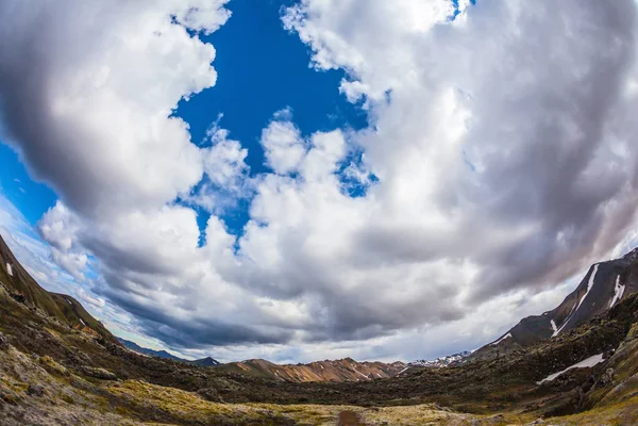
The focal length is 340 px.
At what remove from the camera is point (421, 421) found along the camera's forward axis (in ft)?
260

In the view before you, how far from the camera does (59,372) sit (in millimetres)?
61125

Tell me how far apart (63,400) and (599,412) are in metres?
72.3

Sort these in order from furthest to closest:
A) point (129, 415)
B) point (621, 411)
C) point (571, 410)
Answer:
point (571, 410) → point (129, 415) → point (621, 411)

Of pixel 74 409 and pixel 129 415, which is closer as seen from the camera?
pixel 74 409

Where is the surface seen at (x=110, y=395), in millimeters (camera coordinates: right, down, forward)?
(-39041, 34074, 63125)

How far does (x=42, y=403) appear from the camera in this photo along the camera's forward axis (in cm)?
4241

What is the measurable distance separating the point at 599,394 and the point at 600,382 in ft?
33.6

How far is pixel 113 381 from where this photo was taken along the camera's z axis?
258 ft

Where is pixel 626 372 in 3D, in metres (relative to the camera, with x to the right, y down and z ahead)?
(55.13, 28.47, 60.50)

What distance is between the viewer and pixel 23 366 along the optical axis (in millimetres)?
49875

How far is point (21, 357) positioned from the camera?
52281 millimetres

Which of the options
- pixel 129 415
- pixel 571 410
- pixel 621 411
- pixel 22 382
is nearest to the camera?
pixel 621 411

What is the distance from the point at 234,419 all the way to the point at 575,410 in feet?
233

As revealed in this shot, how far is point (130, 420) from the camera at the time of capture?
55188 millimetres

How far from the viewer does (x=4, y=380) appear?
41.7 metres

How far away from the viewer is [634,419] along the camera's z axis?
35.3m

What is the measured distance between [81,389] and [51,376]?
6514 millimetres

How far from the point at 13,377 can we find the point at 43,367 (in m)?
13.4

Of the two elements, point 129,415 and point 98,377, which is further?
point 98,377

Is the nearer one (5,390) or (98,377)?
(5,390)

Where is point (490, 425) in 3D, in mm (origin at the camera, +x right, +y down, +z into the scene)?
(32722, 40421, 64375)

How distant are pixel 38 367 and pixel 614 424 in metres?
77.8
